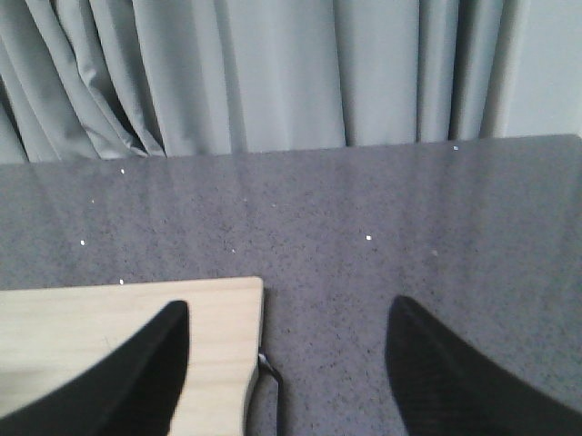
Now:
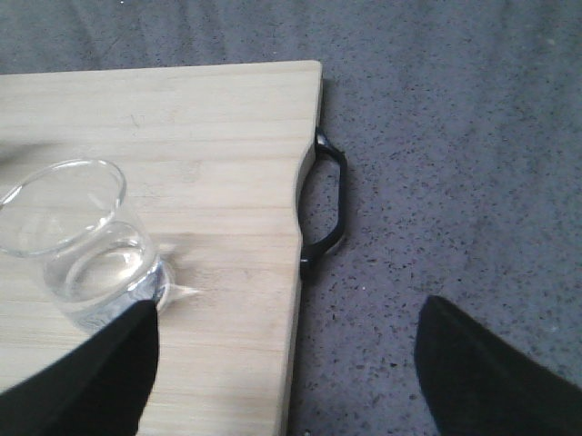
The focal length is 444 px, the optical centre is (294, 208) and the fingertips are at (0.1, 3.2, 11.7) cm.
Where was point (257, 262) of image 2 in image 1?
out of view
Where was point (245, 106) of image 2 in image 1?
[202, 327]
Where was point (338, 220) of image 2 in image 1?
out of view
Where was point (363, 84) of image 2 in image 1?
[296, 293]
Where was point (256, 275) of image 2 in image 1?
out of view
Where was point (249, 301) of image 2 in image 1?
out of view
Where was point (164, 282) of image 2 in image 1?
out of view
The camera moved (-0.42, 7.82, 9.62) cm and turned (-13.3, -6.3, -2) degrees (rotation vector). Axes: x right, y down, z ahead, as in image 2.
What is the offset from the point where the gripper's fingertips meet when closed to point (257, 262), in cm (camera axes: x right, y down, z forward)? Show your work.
Same point in image 1: out of view, so can't triangulate
Estimated depth ~ 20.8 cm
Right of the camera = (x - centre x) * depth / focal length = (257 - 294) * 20.8 / 444 = -1.7 cm
Down from the camera = (y - centre y) * depth / focal length = (262 - 208) * 20.8 / 444 = 2.5 cm
From the fingertips = (right, down, depth) - fingertips = (-1.7, 2.5, 20.8) - (0.1, 3.2, 11.7) = (-1.8, -0.7, 9.1) cm
Between the fingers? no
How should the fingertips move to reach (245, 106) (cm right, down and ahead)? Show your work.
Same point in image 1: (202, 327)
Lens distortion: small
Corrected for the turn = (202, 327) rotated by (13.3, 6.3, 2) degrees = (252, 218)
Shift in y = 218 - 106 = 112 px
Pixels from centre = 218 - 208 = 10 px
Depth = (focal length * move down - pixels from centre * move ahead) / shift = (444 * 7.82 - 10 * 9.62) / 112 = (3472.08 - 96.2) / 112 = 3375.88 / 112 = 30.1 cm
Right of the camera = (x - centre x) * depth / focal length = (245 - 294) * 30.1 / 444 = -3.3 cm
Down from the camera = (y - centre y) * depth / focal length = (106 - 208) * 30.1 / 444 = -6.9 cm
From the fingertips = (right, down, depth) - fingertips = (-3.3, -6.9, 30.1) - (0.1, 3.2, 11.7) = (-3.4, -10.1, 18.4) cm
Between the fingers? no
